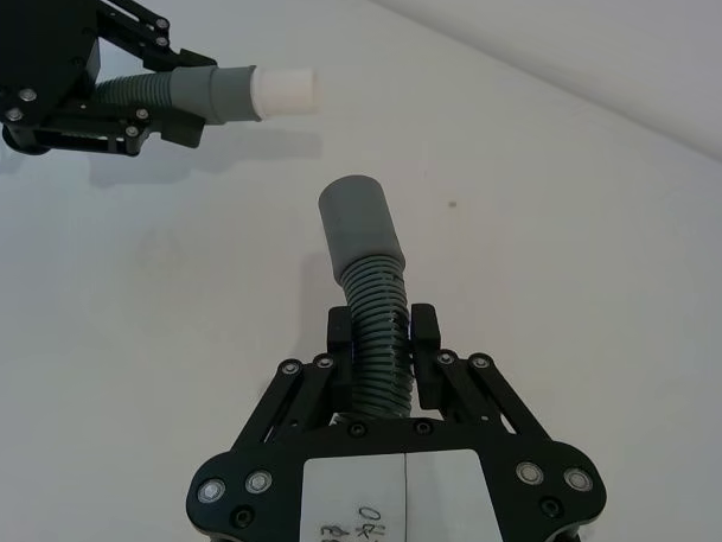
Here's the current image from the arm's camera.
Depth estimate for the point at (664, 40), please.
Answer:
29.9 cm
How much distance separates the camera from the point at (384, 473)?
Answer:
10.7 cm
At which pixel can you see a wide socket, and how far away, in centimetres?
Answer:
(358, 225), 18.6 cm
